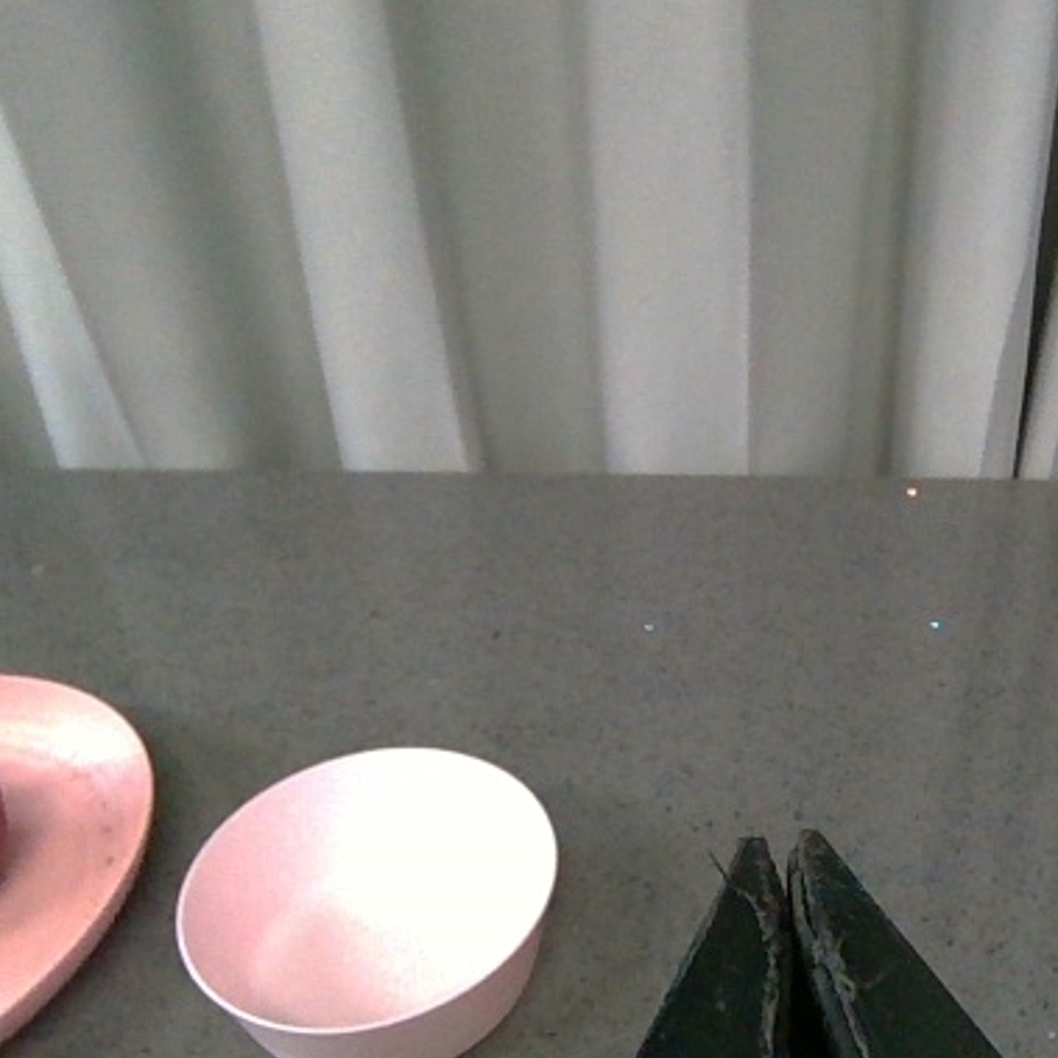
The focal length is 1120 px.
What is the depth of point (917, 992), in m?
0.078
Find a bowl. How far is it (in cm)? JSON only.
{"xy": [361, 911], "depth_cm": 39.7}
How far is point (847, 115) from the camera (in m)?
0.586
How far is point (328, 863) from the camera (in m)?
0.406
